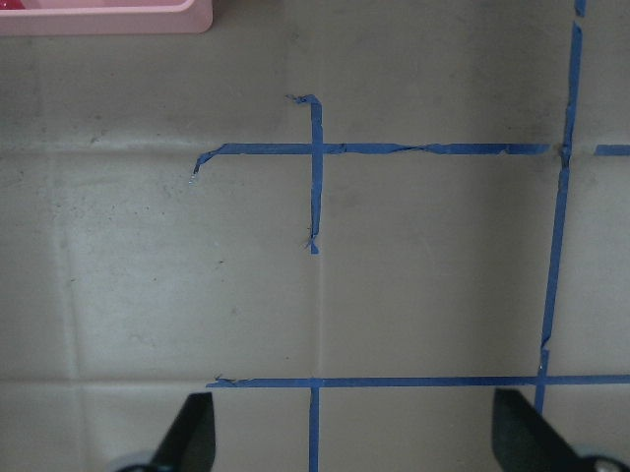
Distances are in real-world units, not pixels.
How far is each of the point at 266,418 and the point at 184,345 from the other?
117 millimetres

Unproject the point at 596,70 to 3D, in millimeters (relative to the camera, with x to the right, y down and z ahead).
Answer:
(259, -154, 423)

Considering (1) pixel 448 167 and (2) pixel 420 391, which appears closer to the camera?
(1) pixel 448 167

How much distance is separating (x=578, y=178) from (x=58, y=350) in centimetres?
54.6

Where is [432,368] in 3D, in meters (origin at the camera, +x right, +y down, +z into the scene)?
(0.121, 0.139, 0.479)

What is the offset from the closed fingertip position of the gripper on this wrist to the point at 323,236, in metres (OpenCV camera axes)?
(-0.006, -0.057, 0.289)

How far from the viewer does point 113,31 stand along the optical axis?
38.6 cm

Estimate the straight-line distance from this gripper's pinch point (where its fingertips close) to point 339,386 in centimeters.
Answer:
33.6

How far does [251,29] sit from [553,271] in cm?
37.4

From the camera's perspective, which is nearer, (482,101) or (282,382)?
(482,101)

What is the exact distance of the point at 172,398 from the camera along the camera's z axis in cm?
48.0

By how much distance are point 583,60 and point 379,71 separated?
189mm

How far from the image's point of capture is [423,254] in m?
0.455

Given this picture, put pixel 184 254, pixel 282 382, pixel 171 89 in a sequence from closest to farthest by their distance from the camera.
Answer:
pixel 171 89
pixel 184 254
pixel 282 382

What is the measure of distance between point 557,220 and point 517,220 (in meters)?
0.040

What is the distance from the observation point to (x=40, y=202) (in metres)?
0.437

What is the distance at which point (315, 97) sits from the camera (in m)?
0.422

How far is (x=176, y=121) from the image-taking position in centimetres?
42.4

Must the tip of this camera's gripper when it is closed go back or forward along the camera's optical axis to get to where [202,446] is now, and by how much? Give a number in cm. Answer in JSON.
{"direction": "back", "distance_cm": 2.9}

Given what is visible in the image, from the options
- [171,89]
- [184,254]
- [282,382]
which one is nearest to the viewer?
[171,89]

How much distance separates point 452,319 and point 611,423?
22.1 centimetres

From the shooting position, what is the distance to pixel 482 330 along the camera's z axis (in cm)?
47.2

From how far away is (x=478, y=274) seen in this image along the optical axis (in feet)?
1.510

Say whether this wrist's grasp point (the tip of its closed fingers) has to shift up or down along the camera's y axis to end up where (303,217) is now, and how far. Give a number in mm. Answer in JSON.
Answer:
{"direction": "up", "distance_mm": 75}

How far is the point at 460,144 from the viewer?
0.434m

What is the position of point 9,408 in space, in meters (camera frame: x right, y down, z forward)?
(-0.325, 0.182, 0.479)

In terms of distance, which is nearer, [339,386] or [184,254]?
[184,254]
